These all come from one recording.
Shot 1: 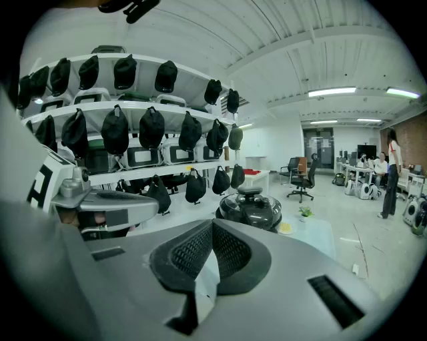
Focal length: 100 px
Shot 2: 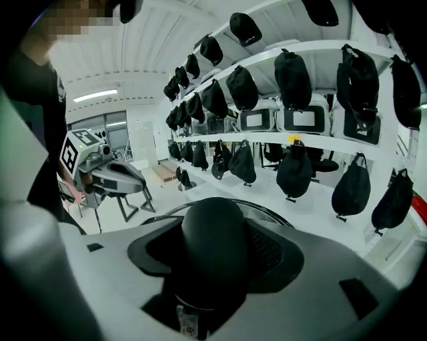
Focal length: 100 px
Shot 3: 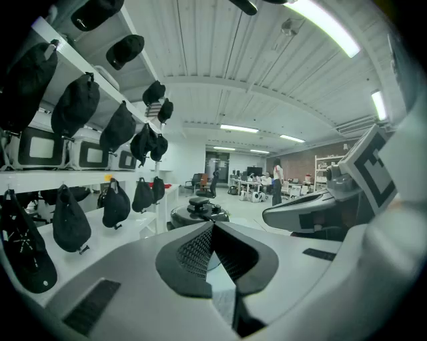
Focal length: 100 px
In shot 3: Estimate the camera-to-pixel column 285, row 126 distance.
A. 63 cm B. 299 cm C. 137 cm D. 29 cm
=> B
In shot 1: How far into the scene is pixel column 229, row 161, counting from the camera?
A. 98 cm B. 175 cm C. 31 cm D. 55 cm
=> A
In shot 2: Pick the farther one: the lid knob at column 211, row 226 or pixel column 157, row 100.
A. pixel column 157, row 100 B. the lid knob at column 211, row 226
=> A
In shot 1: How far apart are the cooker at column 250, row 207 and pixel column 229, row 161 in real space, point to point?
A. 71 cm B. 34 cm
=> A
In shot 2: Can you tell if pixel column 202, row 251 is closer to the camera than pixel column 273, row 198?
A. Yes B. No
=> A
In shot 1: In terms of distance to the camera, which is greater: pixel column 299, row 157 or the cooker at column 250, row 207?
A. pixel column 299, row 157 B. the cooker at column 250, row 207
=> A
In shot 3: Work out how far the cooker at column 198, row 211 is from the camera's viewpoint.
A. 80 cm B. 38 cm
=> B
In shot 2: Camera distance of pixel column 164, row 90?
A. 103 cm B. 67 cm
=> A
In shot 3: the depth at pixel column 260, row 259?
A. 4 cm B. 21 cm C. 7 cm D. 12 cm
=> A
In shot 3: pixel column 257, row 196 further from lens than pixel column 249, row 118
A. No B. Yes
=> B
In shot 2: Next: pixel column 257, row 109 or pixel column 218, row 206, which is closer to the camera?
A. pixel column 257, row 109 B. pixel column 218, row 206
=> B
